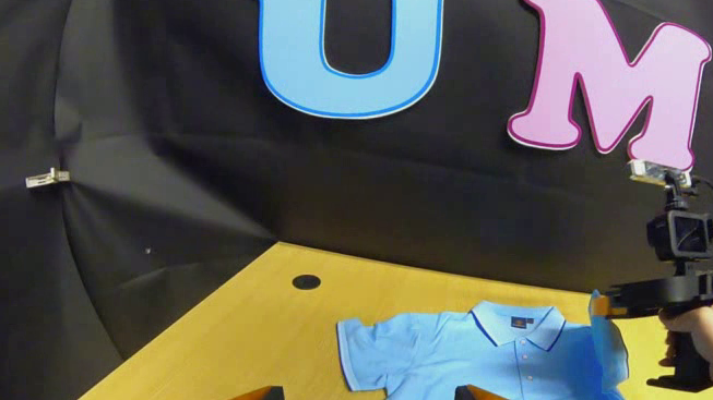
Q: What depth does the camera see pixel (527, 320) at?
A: Roughly 0.506 m.
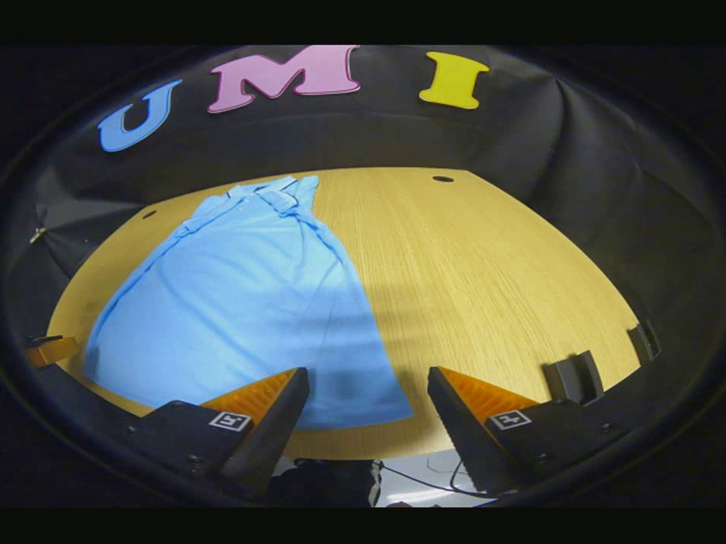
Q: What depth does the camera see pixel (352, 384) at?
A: Roughly 0.154 m.
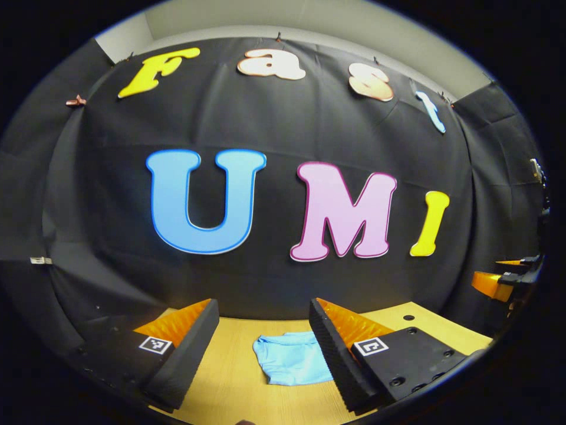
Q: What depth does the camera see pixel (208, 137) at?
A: Roughly 0.442 m.
